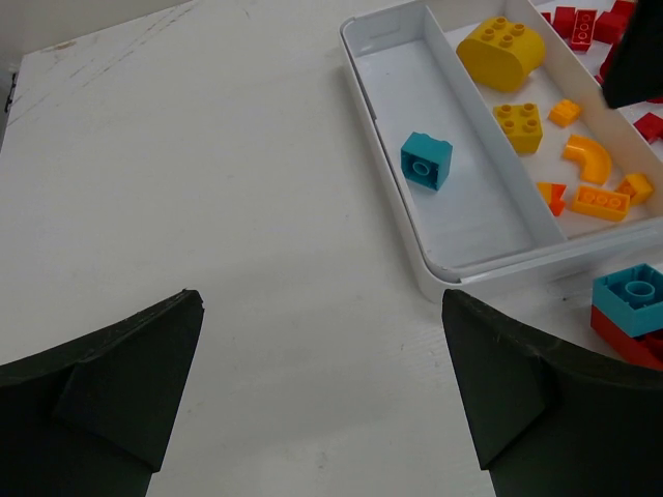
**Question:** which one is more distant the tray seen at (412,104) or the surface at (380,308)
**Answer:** The tray seen at (412,104).

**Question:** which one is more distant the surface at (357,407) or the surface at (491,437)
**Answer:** The surface at (357,407).

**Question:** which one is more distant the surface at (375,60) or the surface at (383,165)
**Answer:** The surface at (375,60).

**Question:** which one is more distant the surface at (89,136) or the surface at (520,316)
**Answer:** The surface at (89,136).

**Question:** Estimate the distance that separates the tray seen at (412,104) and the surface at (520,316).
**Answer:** 19.9 centimetres.

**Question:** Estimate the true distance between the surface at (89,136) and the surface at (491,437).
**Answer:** 45.3 centimetres.

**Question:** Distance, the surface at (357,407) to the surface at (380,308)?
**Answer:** 6.6 centimetres.

